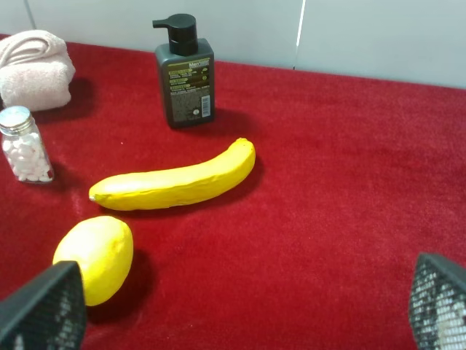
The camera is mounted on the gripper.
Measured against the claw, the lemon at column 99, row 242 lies left.
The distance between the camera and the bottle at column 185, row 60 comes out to 490 mm.
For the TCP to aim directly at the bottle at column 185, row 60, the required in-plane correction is 45 mm to the left and 2 mm up.
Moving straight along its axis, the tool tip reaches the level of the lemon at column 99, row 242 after 229 mm.
